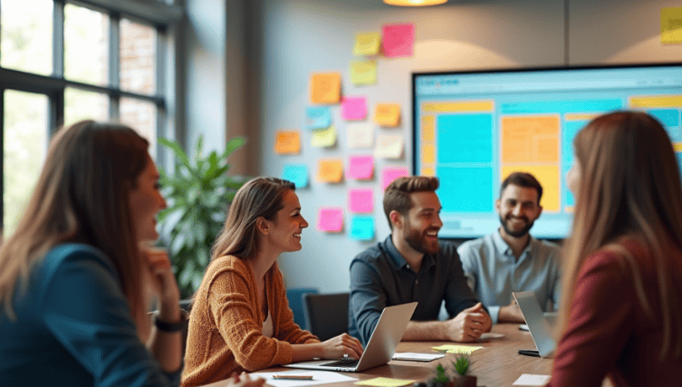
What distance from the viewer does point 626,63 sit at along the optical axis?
481 cm

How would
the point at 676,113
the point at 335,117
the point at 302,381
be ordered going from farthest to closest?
the point at 335,117
the point at 676,113
the point at 302,381

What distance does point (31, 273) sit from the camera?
150 cm

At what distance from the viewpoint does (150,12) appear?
545 cm

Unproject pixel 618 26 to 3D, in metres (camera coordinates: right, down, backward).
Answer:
(1.65, -0.99, -4.94)

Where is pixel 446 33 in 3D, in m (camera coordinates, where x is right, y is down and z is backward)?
(0.67, -1.03, -5.32)

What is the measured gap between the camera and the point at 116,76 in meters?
5.34

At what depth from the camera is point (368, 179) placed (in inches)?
216

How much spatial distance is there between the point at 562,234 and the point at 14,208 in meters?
3.14

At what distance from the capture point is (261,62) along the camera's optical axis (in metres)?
5.85

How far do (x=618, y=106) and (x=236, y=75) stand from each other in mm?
2534

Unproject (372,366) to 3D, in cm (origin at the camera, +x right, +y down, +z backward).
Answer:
(9, 52, -248)

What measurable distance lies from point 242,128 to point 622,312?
178 inches

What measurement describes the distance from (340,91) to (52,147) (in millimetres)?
4063

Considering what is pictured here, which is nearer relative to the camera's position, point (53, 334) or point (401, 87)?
point (53, 334)

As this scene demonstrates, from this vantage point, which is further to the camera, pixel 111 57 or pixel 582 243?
pixel 111 57

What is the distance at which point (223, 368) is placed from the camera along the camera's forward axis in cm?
254

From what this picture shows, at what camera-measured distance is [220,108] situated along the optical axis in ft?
18.5

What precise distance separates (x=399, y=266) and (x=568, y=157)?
6.42 feet

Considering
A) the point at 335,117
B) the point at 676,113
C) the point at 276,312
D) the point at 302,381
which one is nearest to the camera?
the point at 302,381

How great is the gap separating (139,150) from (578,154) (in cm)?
88

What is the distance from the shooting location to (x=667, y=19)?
15.9 ft
